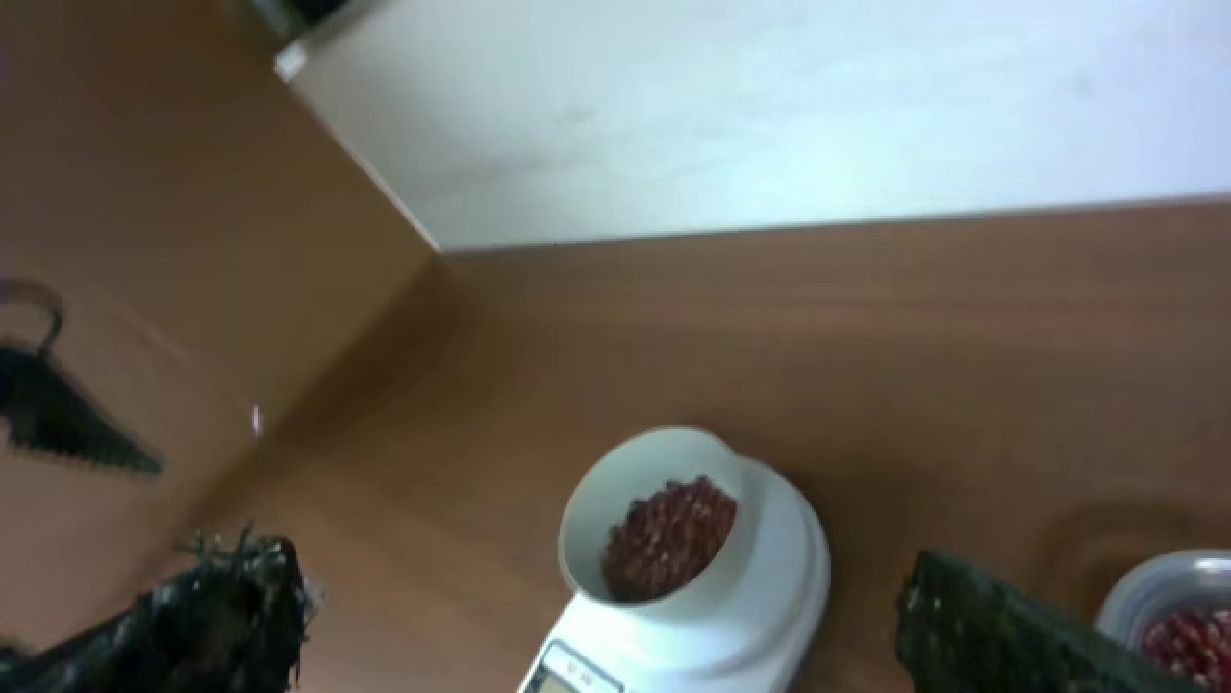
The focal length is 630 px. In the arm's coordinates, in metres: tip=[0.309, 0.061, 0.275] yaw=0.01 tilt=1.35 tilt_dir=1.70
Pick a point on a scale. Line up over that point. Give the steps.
Scale: at (733, 647)
Where the gripper would land: below the picture
Offset right in the picture ≈ -0.062 m
Offset up in the picture ≈ 0.108 m
Picture right, in the arm's axes = (cos(yaw), sin(yaw)) = (cos(0.01), sin(0.01)) = (1.000, 0.010)
Picture up, in the arm's axes = (-sin(yaw), cos(yaw)) = (-0.010, 1.000)
Move = offset right × picture right + offset up × picture up = -0.062 × (1.000, 0.010) + 0.108 × (-0.010, 1.000) = (-0.063, 0.107) m
Target = tip + move = (0.309, 0.061) + (-0.063, 0.107) = (0.246, 0.168) m
Length of the move = √((-0.063)² + 0.107²) = 0.124 m
Lined up already (within 0.02 m)? 0.124 ≥ 0.02, so no
